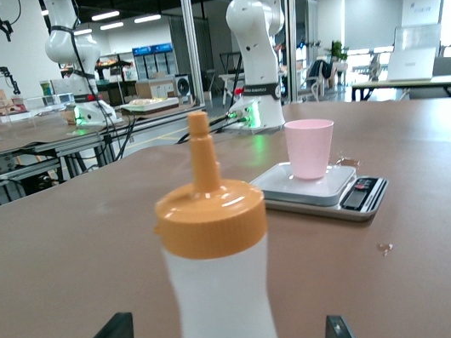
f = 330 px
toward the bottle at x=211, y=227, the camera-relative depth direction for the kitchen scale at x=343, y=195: closer
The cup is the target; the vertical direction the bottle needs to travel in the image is up.
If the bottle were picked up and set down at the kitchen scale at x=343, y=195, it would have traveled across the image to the right.
